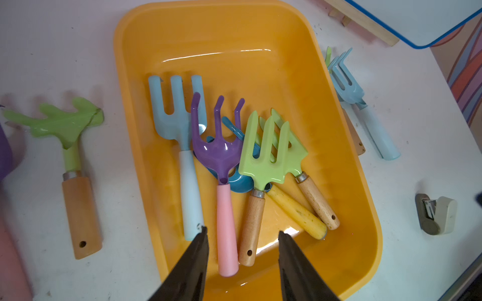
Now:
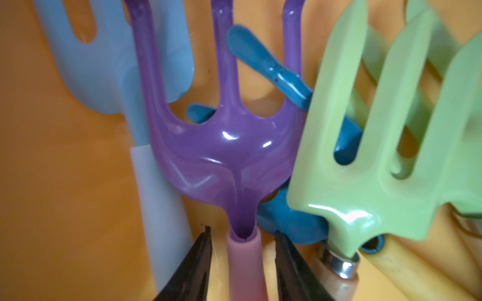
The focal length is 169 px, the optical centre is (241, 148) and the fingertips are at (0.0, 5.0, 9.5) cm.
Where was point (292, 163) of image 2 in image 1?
[239, 157]
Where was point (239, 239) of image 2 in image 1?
[222, 184]
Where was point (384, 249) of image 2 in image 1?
[271, 187]
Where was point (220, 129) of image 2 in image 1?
[216, 145]
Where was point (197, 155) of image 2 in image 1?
[208, 154]
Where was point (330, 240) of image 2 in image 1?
[254, 185]
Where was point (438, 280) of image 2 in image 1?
[289, 198]
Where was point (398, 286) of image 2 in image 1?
[277, 202]
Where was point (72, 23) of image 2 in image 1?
[163, 109]
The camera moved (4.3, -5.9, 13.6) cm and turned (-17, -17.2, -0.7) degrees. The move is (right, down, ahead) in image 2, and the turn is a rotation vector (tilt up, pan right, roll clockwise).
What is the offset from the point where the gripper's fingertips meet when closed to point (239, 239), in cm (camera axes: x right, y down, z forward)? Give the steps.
Match in image 1: (222, 184)
Lens distortion: small
Corrected for the turn = (222, 184) rotated by (17, 17.2, 0.7) degrees = (273, 133)
Disparity in y = 133 - 239 = -106 px
Pixels from centre = 133 - 148 = -15 px
Depth = (focal length * move down - pixels from centre * move ahead) / disparity = (169 * (-5.9) - (-15) * 13.6) / (-106) = (-997.1 - (-204)) / (-106) = -793.1 / (-106) = 7.5 cm
Right of the camera ≈ -0.1 cm
Down from the camera ≈ 3.8 cm
Offset = (right, down, depth) - fingertips = (-0.1, 3.8, 7.5) - (0.0, 5.0, 9.5) = (-0.1, -1.2, -2.0) cm
Is that point where the fingertips would close? no
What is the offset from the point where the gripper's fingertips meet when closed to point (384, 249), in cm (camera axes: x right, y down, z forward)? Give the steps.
Match in image 1: (271, 187)
Lens distortion: small
Corrected for the turn = (271, 187) rotated by (17, 17.2, 0.7) degrees = (327, 138)
Disparity in y = 138 - 249 = -111 px
Pixels from centre = 138 - 148 = -10 px
Depth = (focal length * move down - pixels from centre * move ahead) / disparity = (169 * (-5.9) - (-10) * 13.6) / (-111) = (-997.1 - (-136)) / (-111) = -861.1 / (-111) = 7.8 cm
Right of the camera ≈ 6.6 cm
Down from the camera ≈ 4.4 cm
Offset = (right, down, depth) - fingertips = (6.6, 4.4, 7.8) - (0.0, 5.0, 9.5) = (6.6, -0.6, -1.7) cm
Is that point where the fingertips would close? no
